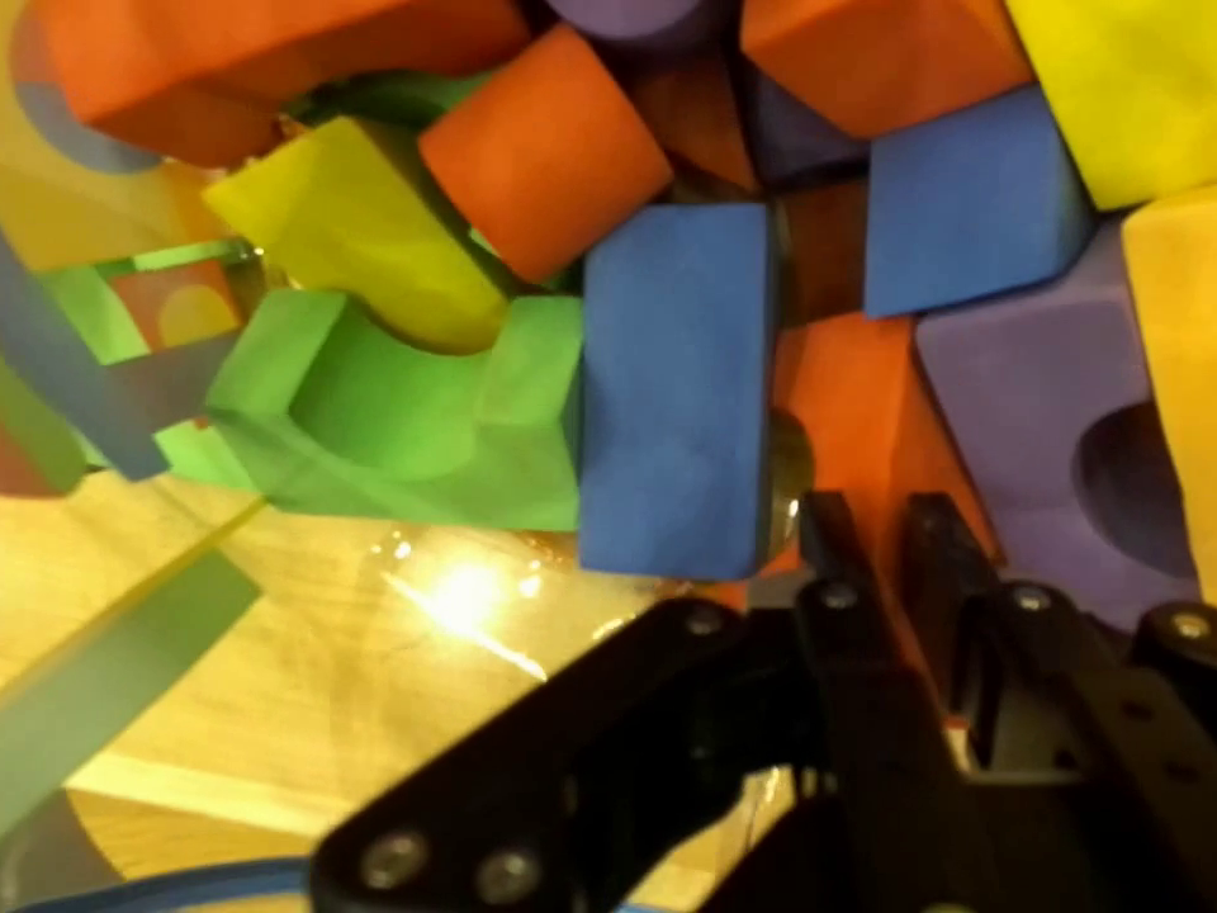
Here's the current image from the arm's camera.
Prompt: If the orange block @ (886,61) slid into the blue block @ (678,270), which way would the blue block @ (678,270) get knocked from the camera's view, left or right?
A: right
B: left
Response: B

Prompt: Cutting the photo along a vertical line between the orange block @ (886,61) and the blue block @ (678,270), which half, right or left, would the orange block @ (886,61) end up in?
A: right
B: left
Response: A

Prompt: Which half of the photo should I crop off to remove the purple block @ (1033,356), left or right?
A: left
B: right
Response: B

